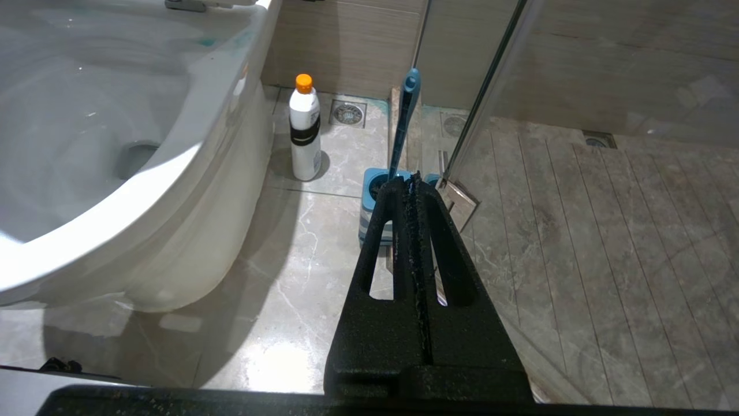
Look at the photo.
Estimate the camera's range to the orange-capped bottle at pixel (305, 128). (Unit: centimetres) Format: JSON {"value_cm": 69.4}
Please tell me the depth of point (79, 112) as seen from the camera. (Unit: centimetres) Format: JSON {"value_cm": 56.7}
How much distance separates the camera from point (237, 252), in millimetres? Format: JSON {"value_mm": 703}
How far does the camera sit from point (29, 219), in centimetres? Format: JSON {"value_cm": 45.7}
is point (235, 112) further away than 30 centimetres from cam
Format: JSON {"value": true}
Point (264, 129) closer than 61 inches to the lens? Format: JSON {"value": true}
